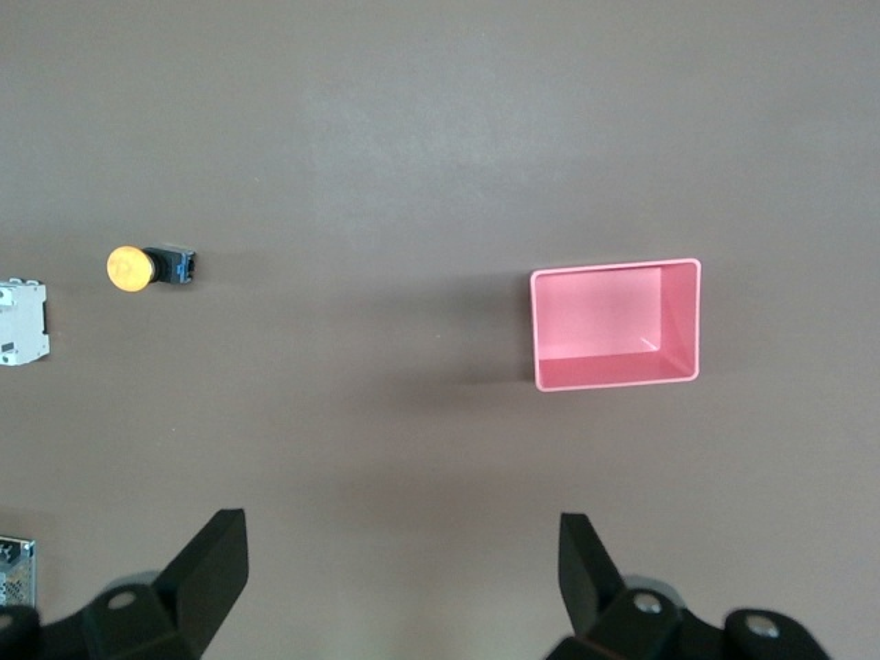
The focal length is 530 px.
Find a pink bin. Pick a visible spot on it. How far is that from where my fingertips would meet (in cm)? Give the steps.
Where the fingertips would meet: at (408, 525), depth: about 16.4 cm
Pink bin: at (619, 323), depth: about 52.9 cm
Ahead = object depth - fingertip depth = 52.9 - 16.4 = 36.5 cm
Right of the fingertips: about 18.6 cm
Down from the fingertips: about -6.8 cm
Straight-line distance = sqrt(ahead^2 + right^2 + down^2) = sqrt(36.5^2 + 18.6^2 + (-6.8)^2) = 41.5 cm
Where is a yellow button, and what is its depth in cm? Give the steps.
Location: (129, 267)
Edges: (112, 251), (146, 285)
Apparent span = sqrt((146 - 112)^2 + (285 - 251)^2) = 48 px
Actual span: about 4.0 cm
Distance from the camera = focal length * actual span / apparent span = 530 * 4.0 / 48 = 44.2 cm
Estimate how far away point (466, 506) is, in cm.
57.7
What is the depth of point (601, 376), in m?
0.49
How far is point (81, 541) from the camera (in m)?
0.60
